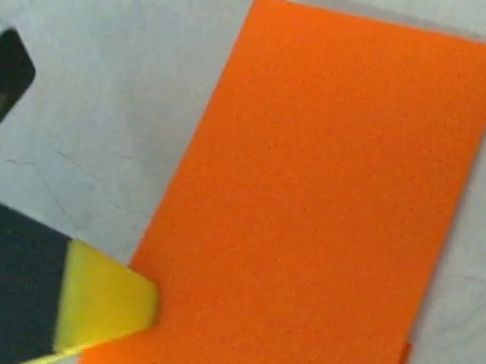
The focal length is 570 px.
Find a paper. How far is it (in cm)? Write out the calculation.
Position in the image: (297, 233)
Edge pixels: (148, 227), (407, 332)
Apparent size = √((407 − 148)² + (332 − 227)²) = 279 px
Real size ≈ 10.4 cm
Depth = focal length × real size ÷ apparent size = 570 × 10.4 ÷ 279 = 21.2 cm
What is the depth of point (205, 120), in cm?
23.5
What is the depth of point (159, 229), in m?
0.222
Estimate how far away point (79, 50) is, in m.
0.319
